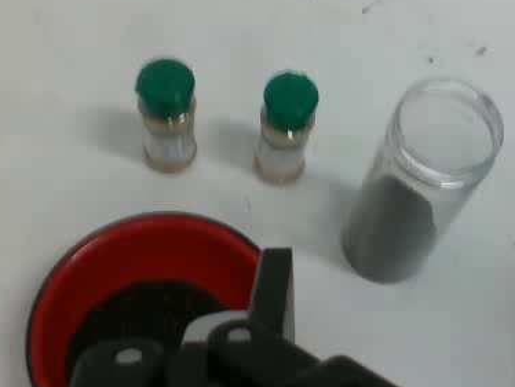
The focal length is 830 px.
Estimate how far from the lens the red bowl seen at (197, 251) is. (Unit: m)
Depth: 0.546 m.
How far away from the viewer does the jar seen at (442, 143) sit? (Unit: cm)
46.3 cm from the camera.
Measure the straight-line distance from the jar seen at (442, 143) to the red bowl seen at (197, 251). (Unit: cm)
Just about 18.5 cm.
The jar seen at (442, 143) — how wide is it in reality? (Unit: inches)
Somewhere near 2.3 in.
